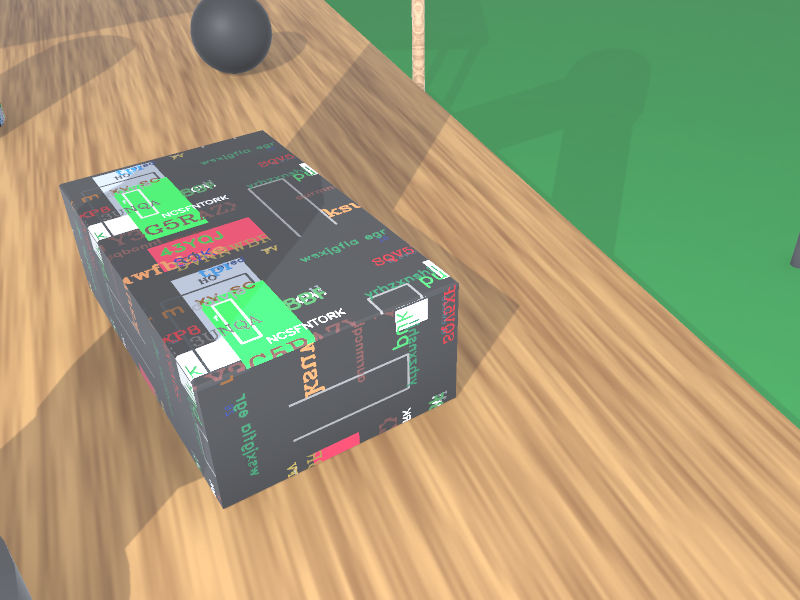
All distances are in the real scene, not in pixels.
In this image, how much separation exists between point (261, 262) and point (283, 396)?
5.8 centimetres

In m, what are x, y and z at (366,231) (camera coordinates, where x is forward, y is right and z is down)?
(0.315, -0.013, -0.027)

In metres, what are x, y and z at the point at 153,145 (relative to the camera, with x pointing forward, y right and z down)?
(0.517, -0.158, -0.099)

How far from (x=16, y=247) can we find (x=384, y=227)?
0.219 meters

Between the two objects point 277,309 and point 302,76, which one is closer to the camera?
point 277,309

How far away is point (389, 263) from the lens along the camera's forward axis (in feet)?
0.973

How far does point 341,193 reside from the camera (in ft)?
1.118

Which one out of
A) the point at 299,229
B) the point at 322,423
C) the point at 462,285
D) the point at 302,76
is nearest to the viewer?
the point at 322,423

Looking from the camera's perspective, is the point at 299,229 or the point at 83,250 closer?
the point at 299,229

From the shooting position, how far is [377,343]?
278mm

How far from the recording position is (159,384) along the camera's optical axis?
302 millimetres

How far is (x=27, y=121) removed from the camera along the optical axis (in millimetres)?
553

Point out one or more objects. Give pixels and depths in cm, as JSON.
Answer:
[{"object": "box", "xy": [263, 307], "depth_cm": 27.6}]

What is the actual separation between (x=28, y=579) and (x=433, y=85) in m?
2.298

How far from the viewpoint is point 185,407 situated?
0.271 m

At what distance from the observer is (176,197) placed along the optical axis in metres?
0.341

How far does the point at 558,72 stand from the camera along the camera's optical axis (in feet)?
8.166
